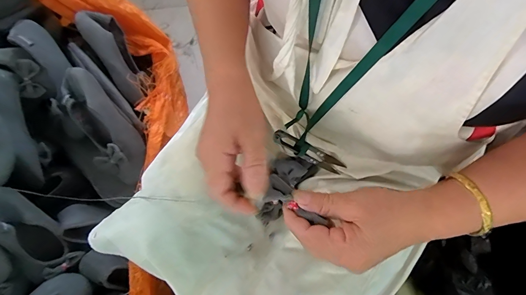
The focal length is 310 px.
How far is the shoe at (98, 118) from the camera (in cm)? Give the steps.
Edge pixels: (64, 77), (139, 177)
Actual size across the line of sight ≈ 24.0 cm
Size in the image = √((139 - 64)² + (177 - 77)²) = 125 px
Distance from the camera = focal length × actual size / size in the image = 310 × 24.0 / 125 = 59.5 cm
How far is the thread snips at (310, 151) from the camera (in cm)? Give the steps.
Edge pixels: (274, 132), (346, 167)
Actual size across the line of sight ≈ 10.3 cm
Size in the image = √((346 - 274)² + (167 - 132)²) = 80 px
Distance from the camera = focal length × actual size / size in the image = 310 × 10.3 / 80 = 39.9 cm
